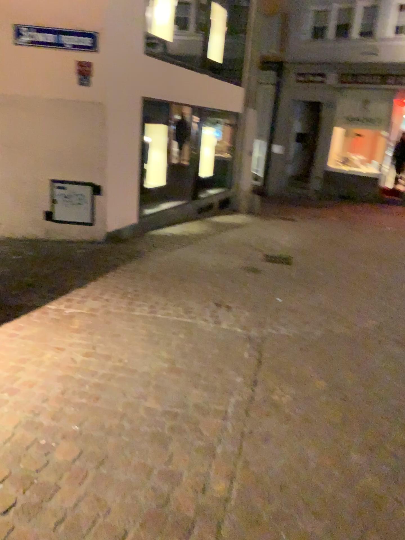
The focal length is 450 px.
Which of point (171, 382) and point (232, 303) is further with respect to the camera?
point (232, 303)

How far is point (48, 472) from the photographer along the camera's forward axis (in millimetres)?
1771

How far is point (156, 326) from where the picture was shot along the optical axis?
337cm

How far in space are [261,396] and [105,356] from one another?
1.00 meters

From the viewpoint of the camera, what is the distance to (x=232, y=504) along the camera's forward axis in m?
1.71

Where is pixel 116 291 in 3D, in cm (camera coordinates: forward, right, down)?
(409, -78, 25)

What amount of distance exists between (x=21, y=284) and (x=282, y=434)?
9.32 ft

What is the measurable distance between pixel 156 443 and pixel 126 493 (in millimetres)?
332

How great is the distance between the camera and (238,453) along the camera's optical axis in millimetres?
2018

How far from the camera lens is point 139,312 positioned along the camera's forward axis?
11.9ft

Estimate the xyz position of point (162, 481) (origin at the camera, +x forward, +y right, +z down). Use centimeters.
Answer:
(179, -16, 87)

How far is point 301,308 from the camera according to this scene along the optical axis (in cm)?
410

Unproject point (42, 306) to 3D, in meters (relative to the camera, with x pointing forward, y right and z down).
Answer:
(3.61, -1.29, 0.34)

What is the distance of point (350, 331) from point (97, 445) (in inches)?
91.8

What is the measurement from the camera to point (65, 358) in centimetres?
274

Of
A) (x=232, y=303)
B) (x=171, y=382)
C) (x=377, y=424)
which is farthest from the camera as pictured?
(x=232, y=303)

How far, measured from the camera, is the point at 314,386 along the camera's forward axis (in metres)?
2.67

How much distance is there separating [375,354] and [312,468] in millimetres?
1449

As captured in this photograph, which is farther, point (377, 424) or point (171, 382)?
point (171, 382)

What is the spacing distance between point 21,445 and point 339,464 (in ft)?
4.55

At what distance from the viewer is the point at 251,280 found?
4852 mm

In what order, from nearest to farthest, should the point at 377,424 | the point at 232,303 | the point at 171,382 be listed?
the point at 377,424 < the point at 171,382 < the point at 232,303
